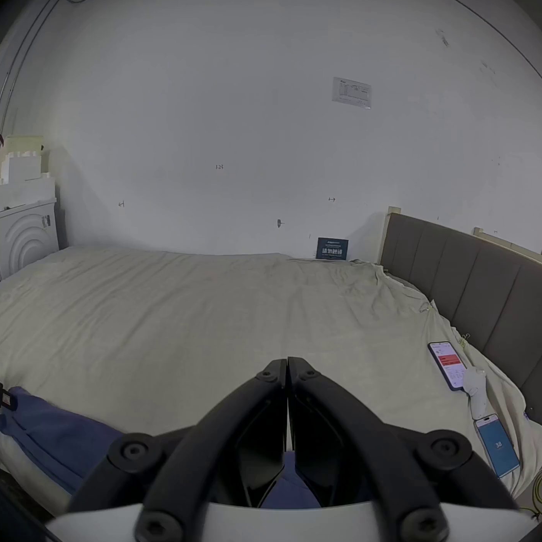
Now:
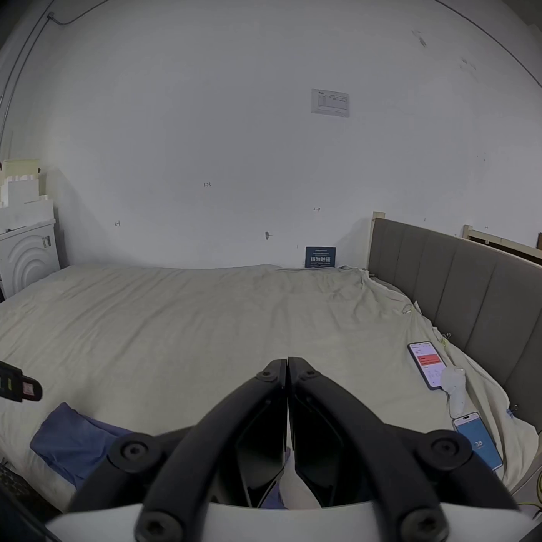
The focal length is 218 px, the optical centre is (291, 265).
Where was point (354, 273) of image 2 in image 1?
[367, 267]
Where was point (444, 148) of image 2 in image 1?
[461, 149]
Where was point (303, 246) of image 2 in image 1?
[316, 236]
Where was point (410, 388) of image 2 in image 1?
[433, 389]
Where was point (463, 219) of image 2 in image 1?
[474, 221]
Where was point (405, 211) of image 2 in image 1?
[419, 208]
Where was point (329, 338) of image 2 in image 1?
[349, 333]
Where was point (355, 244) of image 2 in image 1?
[368, 238]
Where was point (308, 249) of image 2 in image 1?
[321, 240]
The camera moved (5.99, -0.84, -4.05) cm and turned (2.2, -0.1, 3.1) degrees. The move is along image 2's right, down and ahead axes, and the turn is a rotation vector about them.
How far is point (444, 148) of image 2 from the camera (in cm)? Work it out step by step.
Same point in image 1: (461, 149)
Lens distortion: too large to triangulate
Depth by eye: about 110.9 cm
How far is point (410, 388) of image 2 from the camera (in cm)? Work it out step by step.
Same point in image 1: (433, 389)
Lens distortion: too large to triangulate
Depth by eye: about 39.0 cm
